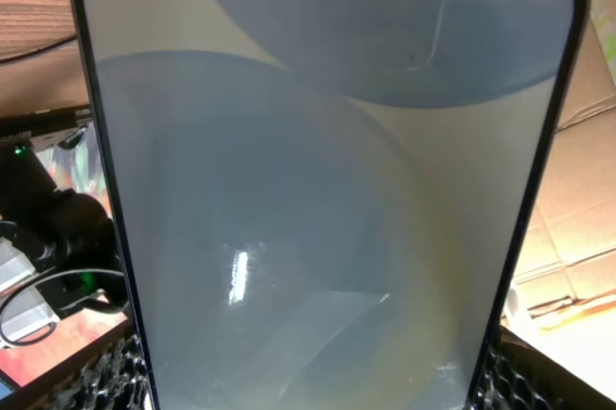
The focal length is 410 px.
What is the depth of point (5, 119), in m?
0.434
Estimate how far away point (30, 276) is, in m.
0.424
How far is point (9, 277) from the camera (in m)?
0.422
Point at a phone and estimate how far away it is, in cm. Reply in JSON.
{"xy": [328, 100], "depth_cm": 6.6}
